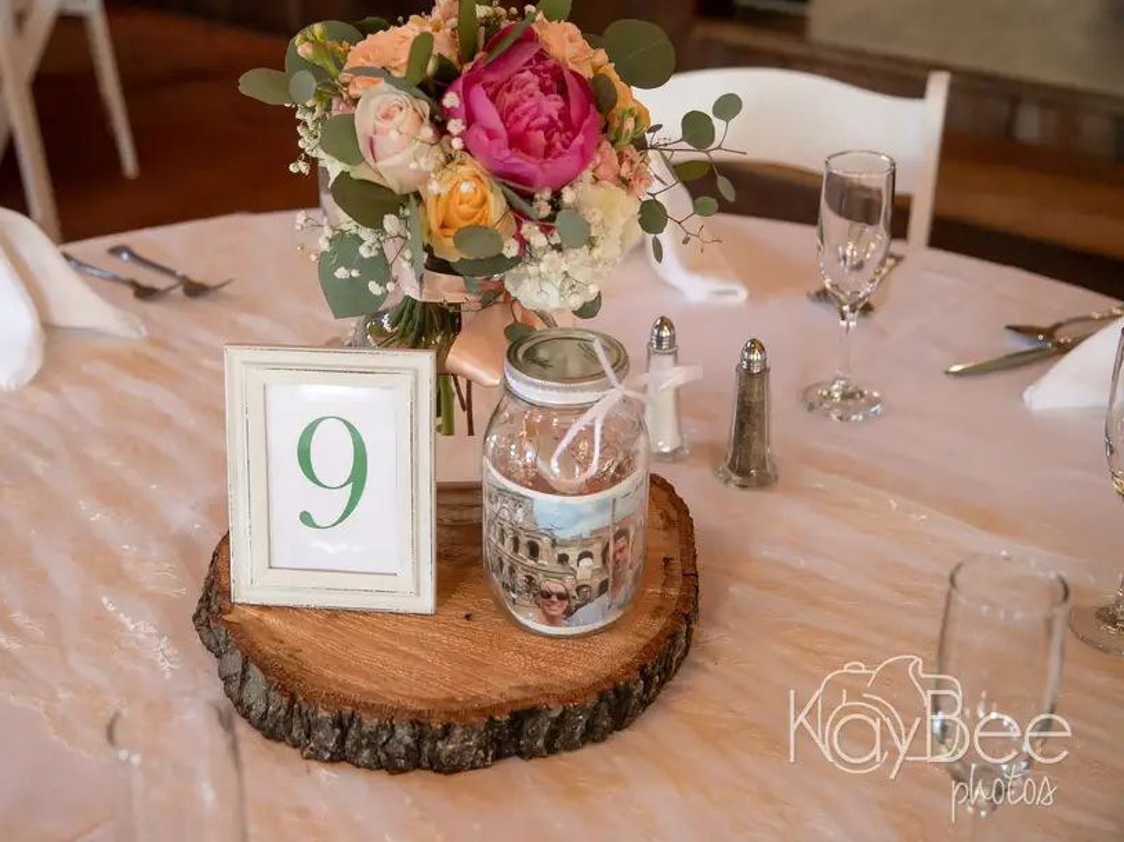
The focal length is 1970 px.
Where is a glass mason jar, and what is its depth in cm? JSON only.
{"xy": [564, 486], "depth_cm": 109.5}
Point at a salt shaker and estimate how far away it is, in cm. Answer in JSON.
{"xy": [750, 424], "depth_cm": 128.8}
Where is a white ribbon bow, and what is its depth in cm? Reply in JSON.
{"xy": [604, 409], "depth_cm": 105.5}
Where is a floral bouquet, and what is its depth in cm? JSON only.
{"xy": [481, 166], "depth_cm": 105.7}
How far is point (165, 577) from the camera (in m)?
1.219
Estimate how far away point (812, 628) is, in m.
1.160
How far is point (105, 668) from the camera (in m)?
1.139
